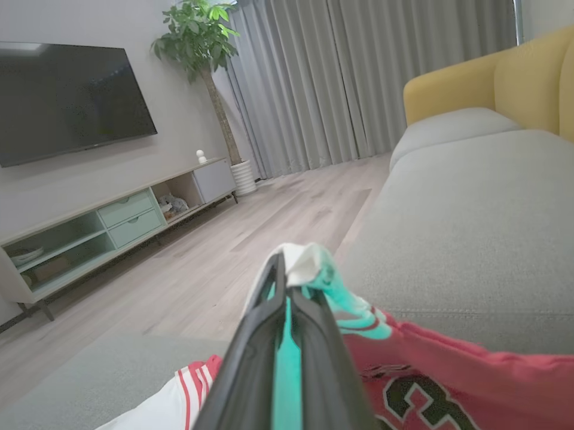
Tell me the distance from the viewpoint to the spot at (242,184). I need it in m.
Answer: I'd estimate 3.312 meters.
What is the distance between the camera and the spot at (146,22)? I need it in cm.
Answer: I'd estimate 278.5 centimeters.
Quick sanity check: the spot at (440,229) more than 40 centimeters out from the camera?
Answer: yes
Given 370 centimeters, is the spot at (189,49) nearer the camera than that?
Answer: yes
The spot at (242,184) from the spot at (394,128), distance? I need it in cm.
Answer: It's about 174.7 centimeters.
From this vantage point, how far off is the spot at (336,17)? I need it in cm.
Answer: The spot at (336,17) sits about 309.3 centimeters away.
